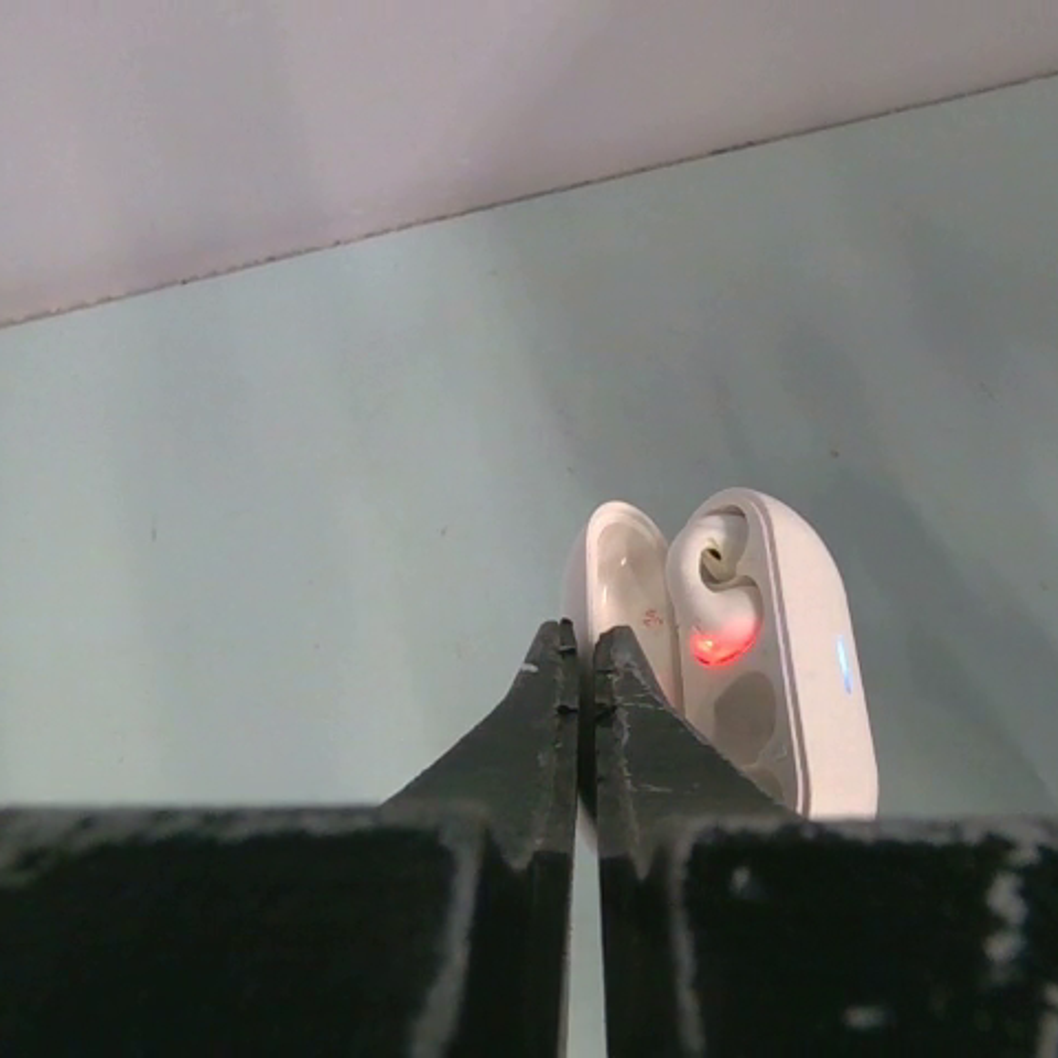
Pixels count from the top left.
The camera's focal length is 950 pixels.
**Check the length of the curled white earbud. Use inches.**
1.0 inches.

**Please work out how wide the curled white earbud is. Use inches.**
0.5 inches.

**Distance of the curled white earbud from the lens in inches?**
6.1 inches.

